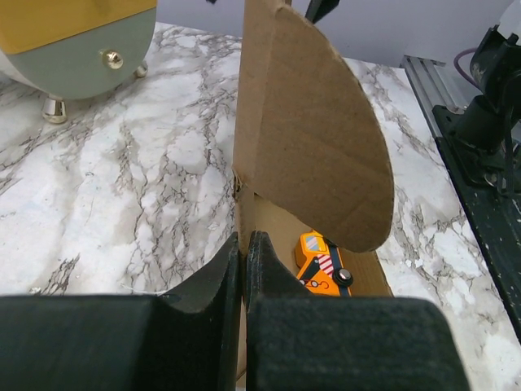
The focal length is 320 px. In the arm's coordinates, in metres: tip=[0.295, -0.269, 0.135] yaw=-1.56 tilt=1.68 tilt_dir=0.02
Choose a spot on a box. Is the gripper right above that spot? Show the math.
Box: at (312, 164)
Where the gripper would land: (248, 239)
Error right in the picture ~ 0.018 m
Error up in the picture ~ -0.011 m, ignoring height (the point only appears above the landing spot because of the viewpoint)
Picture right, in the arm's axes = (cos(yaw), sin(yaw)) = (cos(-1.56), sin(-1.56)) = (0.011, -1.000)
Picture up, in the arm's axes = (-sin(yaw), cos(yaw)) = (1.000, 0.011)
Move = error right * picture right + error up * picture up = 0.018 * (0.011, -1.000) + (-0.011) * (1.000, 0.011) = (-0.011, -0.018) m
New position = tip + move = (0.295, -0.269) + (-0.011, -0.018) = (0.284, -0.287) m
Length of the move = sqrt((-0.011)**2 + (-0.018)**2) = 0.021 m
Lined up (within 0.02 m)? 0.021 >= 0.02, so no
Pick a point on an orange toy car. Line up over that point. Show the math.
Orange toy car: at (324, 276)
Where the gripper would land: (248, 239)
Error right in the picture ~ 0.064 m
Error up in the picture ~ 0.040 m, ignoring height (the point only appears below the landing spot because of the viewpoint)
Picture right, in the arm's axes = (cos(yaw), sin(yaw)) = (cos(-1.56), sin(-1.56)) = (0.011, -1.000)
Picture up, in the arm's axes = (-sin(yaw), cos(yaw)) = (1.000, 0.011)
Move = error right * picture right + error up * picture up = 0.064 * (0.011, -1.000) + 0.040 * (1.000, 0.011) = (0.041, -0.064) m
New position = tip + move = (0.295, -0.269) + (0.041, -0.064) = (0.336, -0.333) m
Length of the move = sqrt(0.041**2 + (-0.064)**2) = 0.076 m
Already lined up (within 0.02 m)? 0.076 >= 0.02, so no
